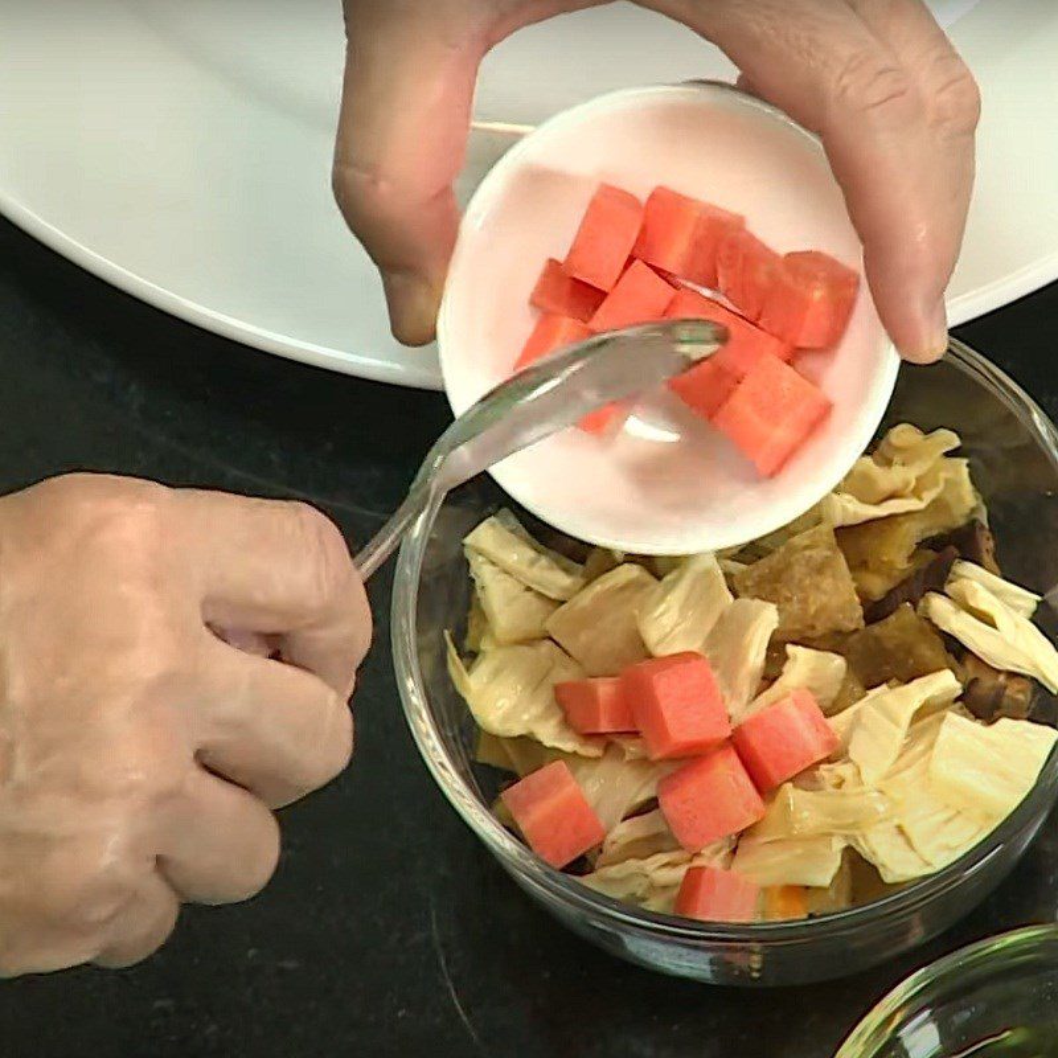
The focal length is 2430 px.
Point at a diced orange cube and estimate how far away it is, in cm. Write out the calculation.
Location: (771, 414)
Opposite edges: (743, 454), (799, 374)
Apparent size = sqrt((799 - 743)**2 + (454 - 374)**2) = 98 px
Physical size ~ 1.9 cm
Distance from the camera = focal length * physical size / apparent size = 2430 * 1.9 / 98 = 47.1 cm
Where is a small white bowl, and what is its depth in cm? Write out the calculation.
Location: (660, 437)
Opposite edges: (624, 91), (692, 552)
Apparent size = sqrt((692 - 624)**2 + (552 - 91)**2) = 466 px
Physical size ~ 9.8 cm
Distance from the camera = focal length * physical size / apparent size = 2430 * 9.8 / 466 = 51.1 cm
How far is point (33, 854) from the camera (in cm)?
38.7
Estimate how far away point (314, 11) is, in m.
0.59
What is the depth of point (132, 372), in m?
0.58
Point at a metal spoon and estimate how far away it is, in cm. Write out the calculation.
Location: (544, 410)
Opposite edges: (356, 558), (705, 320)
Apparent size = sqrt((705 - 356)**2 + (558 - 320)**2) = 422 px
Physical size ~ 7.8 cm
Distance from the camera = focal length * physical size / apparent size = 2430 * 7.8 / 422 = 44.9 cm
